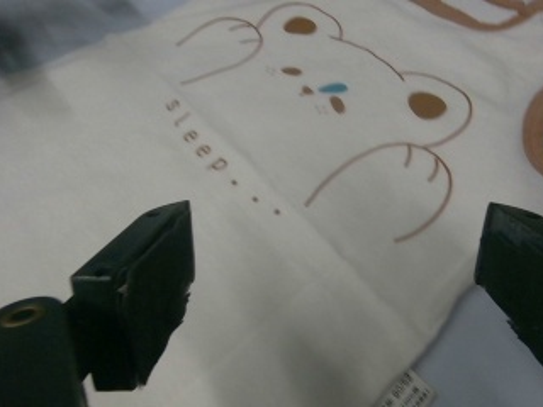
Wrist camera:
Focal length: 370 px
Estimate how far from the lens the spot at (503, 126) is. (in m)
Close to 0.183m.
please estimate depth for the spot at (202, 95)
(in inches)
Close to 8.8in.
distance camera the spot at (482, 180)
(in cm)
I'd estimate 16.6cm.
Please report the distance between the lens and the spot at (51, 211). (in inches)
About 7.3in.
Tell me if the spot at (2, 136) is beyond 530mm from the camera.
No.
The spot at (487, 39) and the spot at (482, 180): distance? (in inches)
~4.7in
